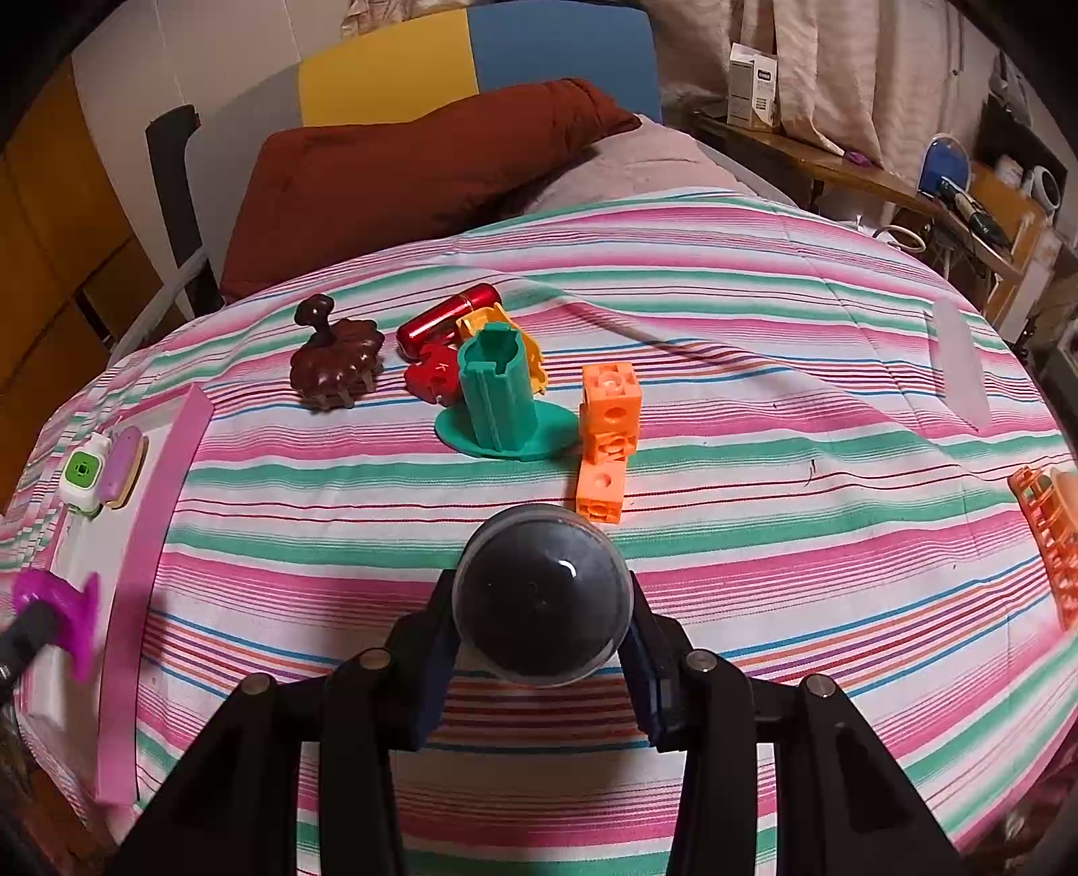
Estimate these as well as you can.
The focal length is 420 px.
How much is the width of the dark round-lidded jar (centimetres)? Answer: approx. 4.1cm
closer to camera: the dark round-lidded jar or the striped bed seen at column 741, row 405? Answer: the dark round-lidded jar
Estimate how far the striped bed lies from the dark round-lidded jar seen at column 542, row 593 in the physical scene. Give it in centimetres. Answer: approx. 17.2cm
